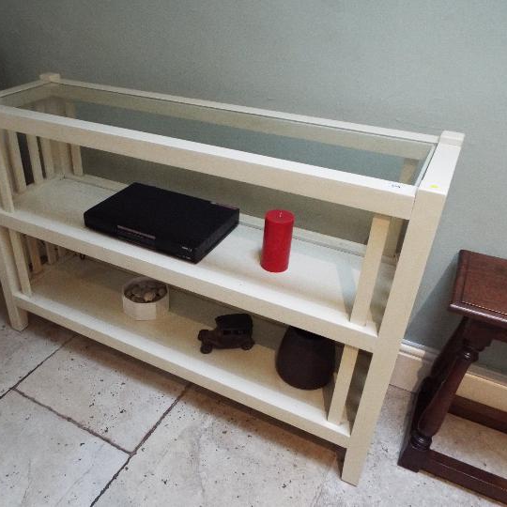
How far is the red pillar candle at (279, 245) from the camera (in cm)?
99.0
